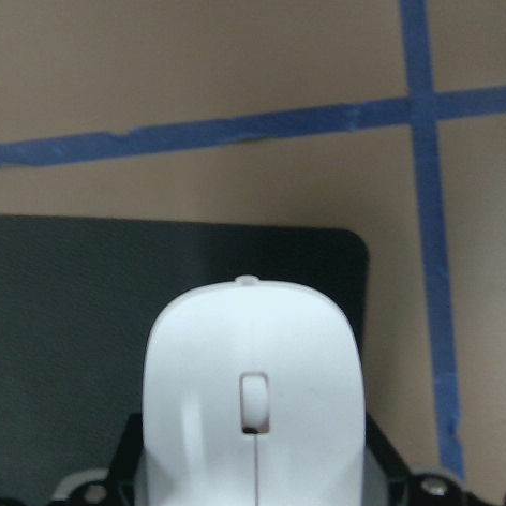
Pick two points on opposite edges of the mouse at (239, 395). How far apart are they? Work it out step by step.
Real size ~ 6.0 cm
Edges: (143, 395), (362, 395)
Size in pixels = 362 - 143 = 219 px
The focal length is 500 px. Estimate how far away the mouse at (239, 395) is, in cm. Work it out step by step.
Distance = focal length * real size / size in pixels = 500 * 6.0 / 219 = 13.7 cm
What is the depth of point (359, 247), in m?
0.187
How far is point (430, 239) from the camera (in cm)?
18.9
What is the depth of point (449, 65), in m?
0.182
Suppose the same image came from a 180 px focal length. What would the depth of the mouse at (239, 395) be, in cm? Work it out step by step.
Distance = focal length * real size / size in pixels = 180 * 6.0 / 219 = 4.9 cm
